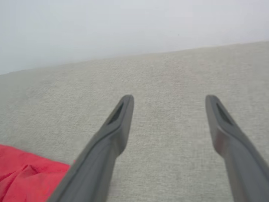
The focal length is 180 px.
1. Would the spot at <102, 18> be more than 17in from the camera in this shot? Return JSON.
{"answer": true}
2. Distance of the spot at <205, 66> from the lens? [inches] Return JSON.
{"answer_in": 12.8}
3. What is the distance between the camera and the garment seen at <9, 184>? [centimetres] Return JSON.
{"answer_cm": 25.3}
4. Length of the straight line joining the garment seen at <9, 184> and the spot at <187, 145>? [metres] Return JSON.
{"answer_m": 0.225}
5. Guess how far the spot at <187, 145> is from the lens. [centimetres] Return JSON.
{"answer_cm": 22.2}
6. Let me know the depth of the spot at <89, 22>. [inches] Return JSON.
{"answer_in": 24.0}
